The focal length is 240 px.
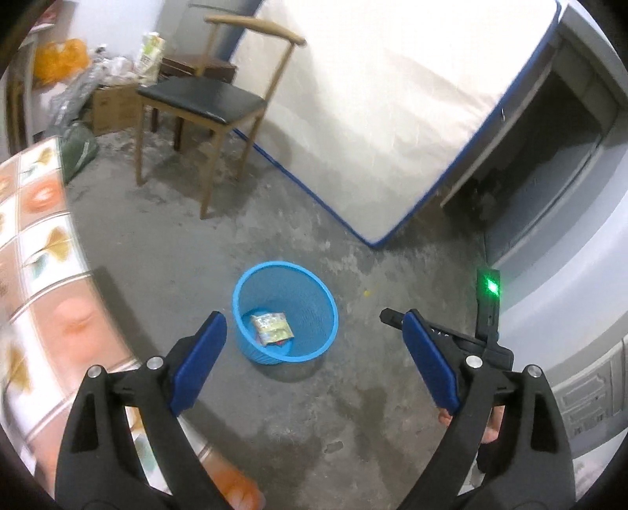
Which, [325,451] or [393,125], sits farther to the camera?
[393,125]

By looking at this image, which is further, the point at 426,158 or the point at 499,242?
the point at 499,242

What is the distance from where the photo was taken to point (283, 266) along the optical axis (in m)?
0.605

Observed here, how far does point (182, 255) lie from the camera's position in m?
0.713

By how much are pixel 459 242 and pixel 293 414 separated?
2005 mm

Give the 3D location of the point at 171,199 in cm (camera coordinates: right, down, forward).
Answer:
(-57.7, -20.3, 82.4)

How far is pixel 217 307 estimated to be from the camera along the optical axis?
2.191 feet

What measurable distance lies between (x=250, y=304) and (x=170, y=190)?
1.976 feet

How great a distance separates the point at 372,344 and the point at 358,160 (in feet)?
2.578

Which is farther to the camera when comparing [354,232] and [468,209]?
[468,209]

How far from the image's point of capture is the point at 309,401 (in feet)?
1.980

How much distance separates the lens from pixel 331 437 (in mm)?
549

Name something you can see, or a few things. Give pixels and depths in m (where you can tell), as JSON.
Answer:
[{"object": "patterned tablecloth", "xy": [39, 251]}, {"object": "white mattress", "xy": [392, 117], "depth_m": 0.883}]

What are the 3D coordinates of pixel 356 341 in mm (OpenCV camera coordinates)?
(144, 326, 809)

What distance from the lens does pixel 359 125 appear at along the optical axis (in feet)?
3.156

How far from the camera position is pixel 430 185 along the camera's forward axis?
92.0 cm

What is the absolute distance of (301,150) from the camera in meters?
1.158

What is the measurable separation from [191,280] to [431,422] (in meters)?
1.028
